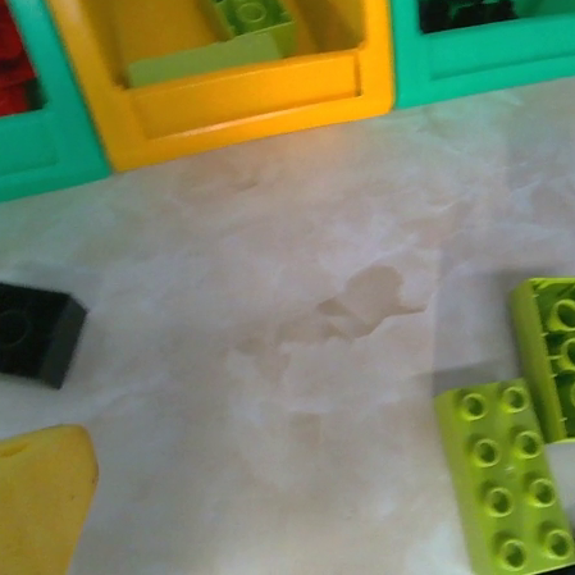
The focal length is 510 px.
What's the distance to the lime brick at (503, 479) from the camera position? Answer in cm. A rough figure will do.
17 cm
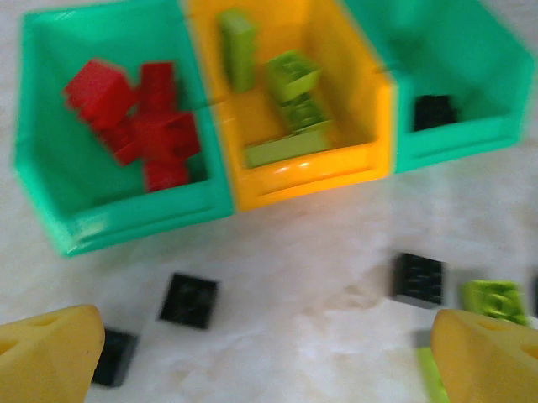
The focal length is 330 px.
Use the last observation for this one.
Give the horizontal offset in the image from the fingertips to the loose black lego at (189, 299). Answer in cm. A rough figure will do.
5 cm to the left
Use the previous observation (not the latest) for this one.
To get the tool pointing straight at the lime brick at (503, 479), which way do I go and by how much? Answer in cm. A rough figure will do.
6 cm to the right / 7 cm down
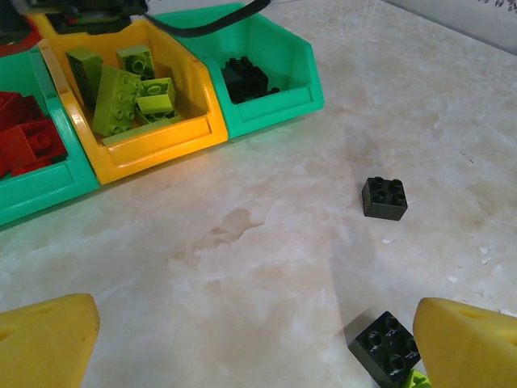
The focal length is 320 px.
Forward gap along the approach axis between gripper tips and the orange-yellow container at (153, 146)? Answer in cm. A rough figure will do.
19 cm
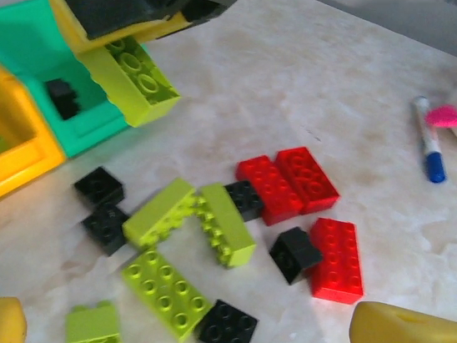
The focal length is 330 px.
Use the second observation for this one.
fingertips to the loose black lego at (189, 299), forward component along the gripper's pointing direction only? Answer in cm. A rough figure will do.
10 cm
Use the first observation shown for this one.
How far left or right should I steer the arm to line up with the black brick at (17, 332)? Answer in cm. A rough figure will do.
11 cm to the left
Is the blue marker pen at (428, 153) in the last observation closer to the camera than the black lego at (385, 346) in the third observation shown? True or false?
false
